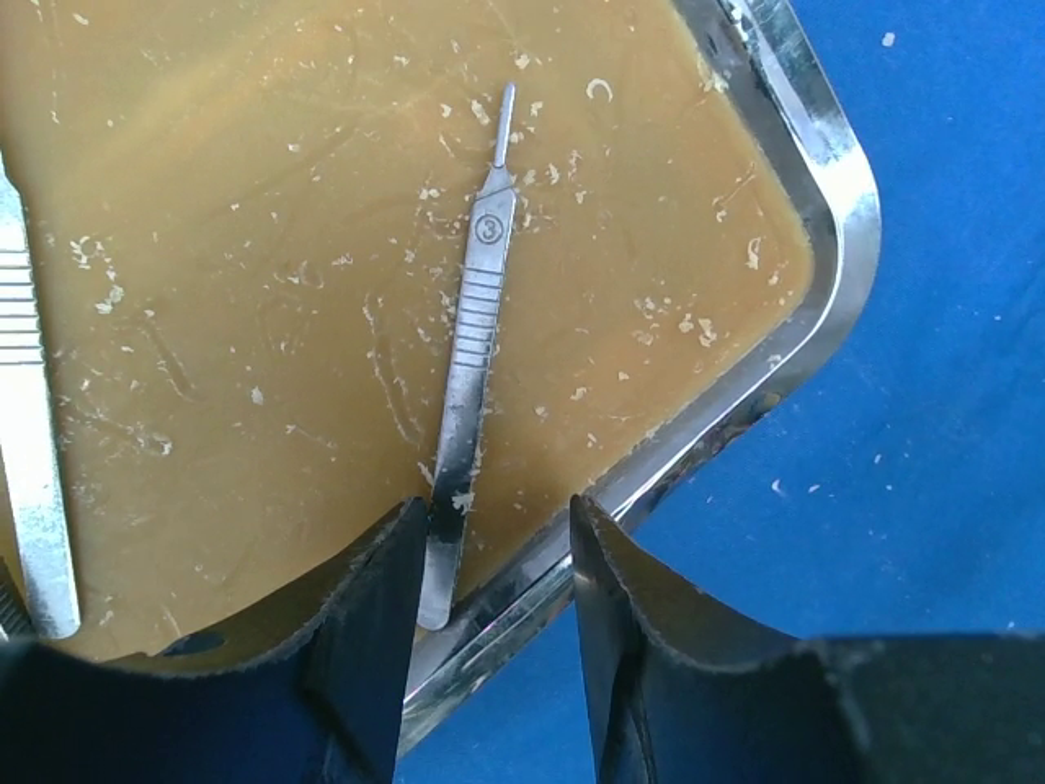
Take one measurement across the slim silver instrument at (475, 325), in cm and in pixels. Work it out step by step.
True size ≈ 12.8 cm
Edge pixels: (431, 629), (511, 85)
Apparent size = √((511 − 431)² + (629 − 85)²) = 550 px
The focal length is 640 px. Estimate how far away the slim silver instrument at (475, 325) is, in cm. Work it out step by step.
Distance from the camera = focal length × true size / apparent size = 640 × 12.8 / 550 = 14.9 cm
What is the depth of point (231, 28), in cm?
12.0
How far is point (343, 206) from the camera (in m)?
0.132
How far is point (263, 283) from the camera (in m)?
0.132
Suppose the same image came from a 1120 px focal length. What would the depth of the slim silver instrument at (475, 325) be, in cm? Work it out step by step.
Distance from the camera = focal length × true size / apparent size = 1120 × 12.8 / 550 = 26.1 cm
